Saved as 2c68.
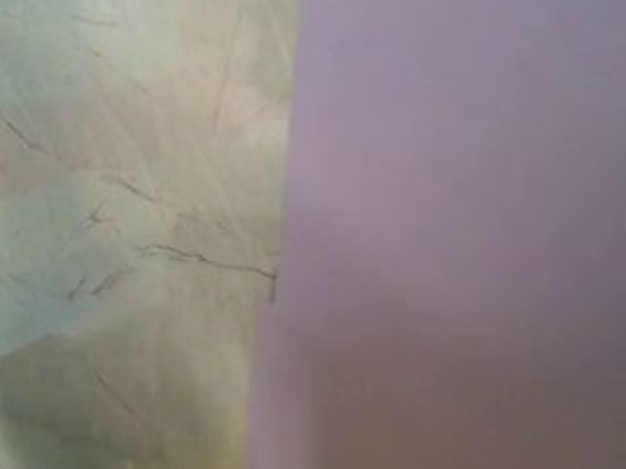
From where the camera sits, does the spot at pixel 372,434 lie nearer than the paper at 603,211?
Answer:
Nope.
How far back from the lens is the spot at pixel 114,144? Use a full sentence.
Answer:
The estimated depth of the spot at pixel 114,144 from the camera is 96 millimeters.
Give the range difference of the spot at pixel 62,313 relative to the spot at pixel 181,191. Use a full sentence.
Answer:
The offset in depth of the spot at pixel 62,313 relative to the spot at pixel 181,191 is 32 millimeters.
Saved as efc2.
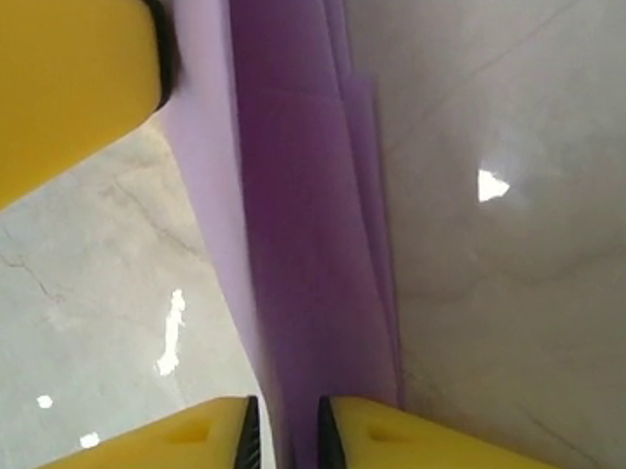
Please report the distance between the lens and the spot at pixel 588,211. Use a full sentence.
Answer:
The spot at pixel 588,211 has a depth from the camera of 64 millimeters.
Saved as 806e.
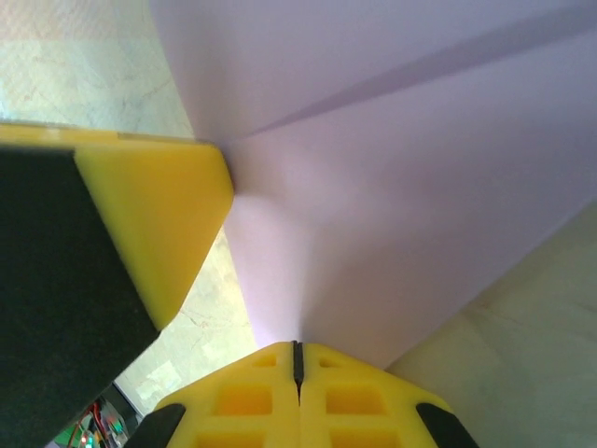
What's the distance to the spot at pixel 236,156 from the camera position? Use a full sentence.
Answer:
Measured from the camera, the spot at pixel 236,156 is 88 millimeters away.
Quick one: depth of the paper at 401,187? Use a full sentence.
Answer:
The distance between the lens and the paper at 401,187 is 61 millimeters.
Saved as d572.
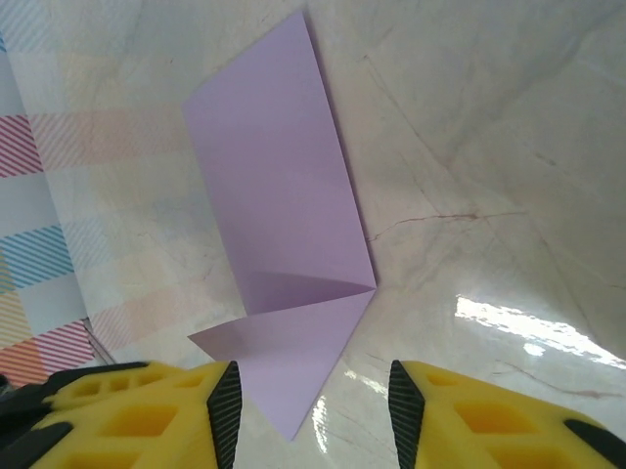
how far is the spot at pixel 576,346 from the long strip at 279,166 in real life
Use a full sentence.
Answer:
The vector from the long strip at 279,166 to the spot at pixel 576,346 has a length of 119 millimeters.
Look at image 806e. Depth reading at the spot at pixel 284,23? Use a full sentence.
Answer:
Seen from the camera, the spot at pixel 284,23 lies at a depth of 65 millimeters.
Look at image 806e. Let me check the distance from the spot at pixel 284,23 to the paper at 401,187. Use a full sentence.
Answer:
The Euclidean distance from the spot at pixel 284,23 to the paper at 401,187 measures 36 millimeters.
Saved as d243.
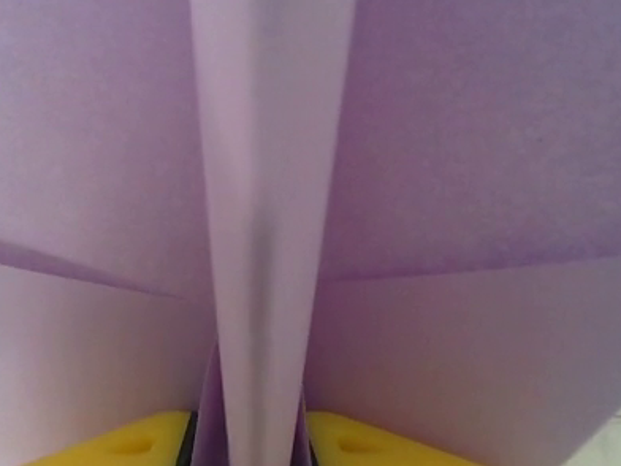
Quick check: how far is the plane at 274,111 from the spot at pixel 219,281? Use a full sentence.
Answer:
A straight line from the plane at 274,111 to the spot at pixel 219,281 would be 24 millimeters long.
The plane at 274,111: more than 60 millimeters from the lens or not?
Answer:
Yep.
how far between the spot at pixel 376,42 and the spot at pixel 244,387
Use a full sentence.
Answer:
The distance separating the spot at pixel 376,42 and the spot at pixel 244,387 is roughly 47 millimeters.
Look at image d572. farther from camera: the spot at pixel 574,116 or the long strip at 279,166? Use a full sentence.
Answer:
Of the two, the spot at pixel 574,116 and the long strip at 279,166, the farther is the long strip at 279,166.
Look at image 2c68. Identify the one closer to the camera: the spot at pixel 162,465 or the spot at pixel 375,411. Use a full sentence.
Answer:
The nearer to the camera, of the spot at pixel 162,465 and the spot at pixel 375,411, is the spot at pixel 375,411.
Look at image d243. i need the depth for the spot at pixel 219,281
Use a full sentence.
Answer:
The range from the camera to the spot at pixel 219,281 is 86 millimeters.
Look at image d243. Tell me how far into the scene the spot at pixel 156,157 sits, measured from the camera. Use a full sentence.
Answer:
The depth of the spot at pixel 156,157 is 82 millimeters.
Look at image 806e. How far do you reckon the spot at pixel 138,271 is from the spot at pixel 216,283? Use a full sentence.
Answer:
The estimated distance from the spot at pixel 216,283 to the spot at pixel 138,271 is 58 millimeters.
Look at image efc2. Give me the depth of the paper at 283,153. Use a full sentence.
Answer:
Judging by eye, the paper at 283,153 is 86 millimeters from the camera.
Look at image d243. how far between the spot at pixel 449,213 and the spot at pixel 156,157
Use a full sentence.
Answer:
The spot at pixel 449,213 and the spot at pixel 156,157 sit about 40 millimeters from each other.
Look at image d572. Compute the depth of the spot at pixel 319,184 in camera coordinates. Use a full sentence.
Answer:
The distance between the camera and the spot at pixel 319,184 comes out to 148 millimeters.
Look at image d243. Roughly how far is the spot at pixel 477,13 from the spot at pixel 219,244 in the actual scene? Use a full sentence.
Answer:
The distance of the spot at pixel 477,13 from the spot at pixel 219,244 is about 44 millimeters.
